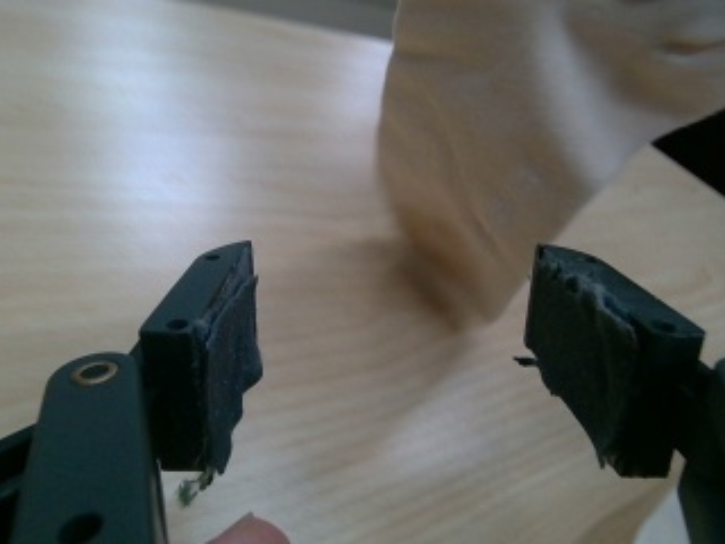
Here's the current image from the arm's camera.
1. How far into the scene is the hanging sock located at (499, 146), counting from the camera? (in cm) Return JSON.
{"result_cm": 16.2}
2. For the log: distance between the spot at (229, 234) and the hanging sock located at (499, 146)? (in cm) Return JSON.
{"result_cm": 11.2}
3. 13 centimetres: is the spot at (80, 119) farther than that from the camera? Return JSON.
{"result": true}
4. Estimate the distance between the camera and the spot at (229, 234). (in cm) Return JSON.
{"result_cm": 20.4}
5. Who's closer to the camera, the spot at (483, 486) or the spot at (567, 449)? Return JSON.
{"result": "spot at (483, 486)"}
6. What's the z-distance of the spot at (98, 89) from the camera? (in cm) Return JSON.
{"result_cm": 24.9}
